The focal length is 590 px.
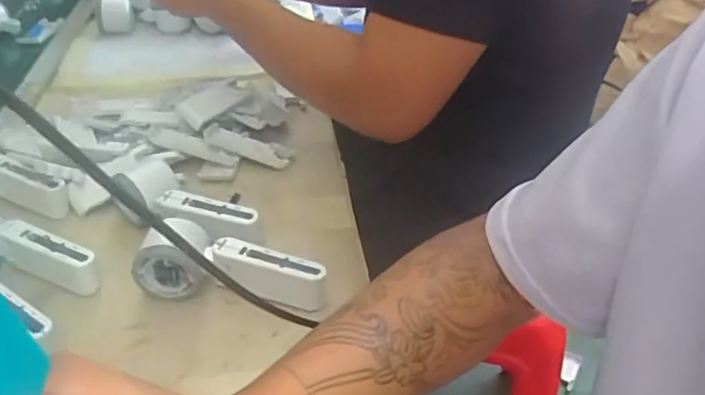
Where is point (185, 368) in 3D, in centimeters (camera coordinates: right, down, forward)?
(-13.3, 13.6, 47.0)

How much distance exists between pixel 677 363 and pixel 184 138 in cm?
56.3

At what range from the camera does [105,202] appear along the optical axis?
0.629 meters

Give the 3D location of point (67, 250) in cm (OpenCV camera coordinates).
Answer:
(-25.5, 4.7, 52.9)

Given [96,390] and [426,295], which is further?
[426,295]

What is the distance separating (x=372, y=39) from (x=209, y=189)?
255mm

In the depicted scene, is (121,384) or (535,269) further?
(535,269)

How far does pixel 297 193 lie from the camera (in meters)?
0.659

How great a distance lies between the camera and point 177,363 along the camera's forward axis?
1.552ft

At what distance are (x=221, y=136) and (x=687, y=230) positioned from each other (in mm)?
544

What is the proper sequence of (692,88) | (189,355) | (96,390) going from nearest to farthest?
(96,390)
(692,88)
(189,355)

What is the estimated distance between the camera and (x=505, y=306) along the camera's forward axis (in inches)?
15.41

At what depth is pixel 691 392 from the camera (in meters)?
0.291

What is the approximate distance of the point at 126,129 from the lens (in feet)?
2.305

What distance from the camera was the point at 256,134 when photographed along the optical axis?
2.424 ft

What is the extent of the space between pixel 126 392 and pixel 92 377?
14mm

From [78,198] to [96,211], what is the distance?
0.083 feet

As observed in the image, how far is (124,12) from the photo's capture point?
1.034 m

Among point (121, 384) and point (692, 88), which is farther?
point (692, 88)

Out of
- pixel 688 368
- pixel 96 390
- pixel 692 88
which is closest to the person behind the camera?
pixel 96 390

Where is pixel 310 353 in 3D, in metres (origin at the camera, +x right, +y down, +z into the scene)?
(-0.023, 0.085, 0.319)

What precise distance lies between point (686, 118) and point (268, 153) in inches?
20.00

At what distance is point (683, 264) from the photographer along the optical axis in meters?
0.283
